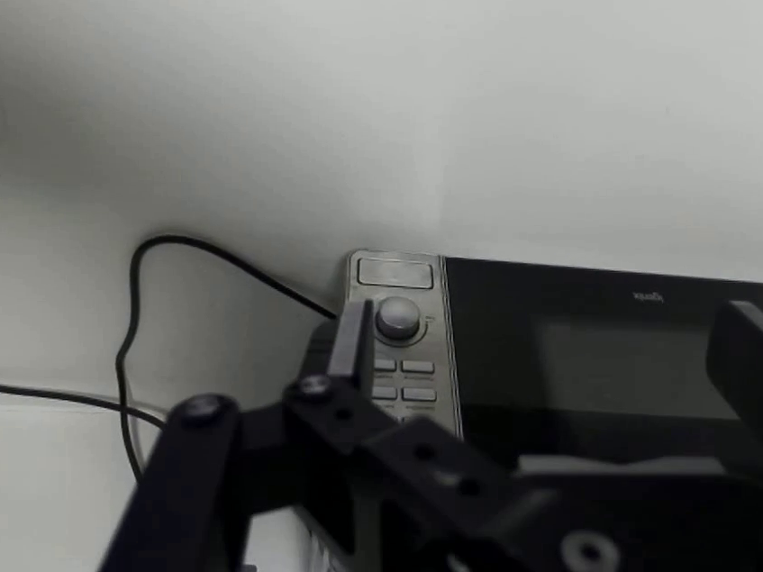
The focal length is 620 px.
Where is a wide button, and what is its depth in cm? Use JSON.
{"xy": [395, 273], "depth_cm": 49.1}
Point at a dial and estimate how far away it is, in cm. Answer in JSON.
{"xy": [397, 317], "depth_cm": 44.6}
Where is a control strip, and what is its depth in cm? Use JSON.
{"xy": [440, 339], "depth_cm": 45.3}
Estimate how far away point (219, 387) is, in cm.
66.8
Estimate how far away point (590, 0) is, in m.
0.373
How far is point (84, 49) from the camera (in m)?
0.381
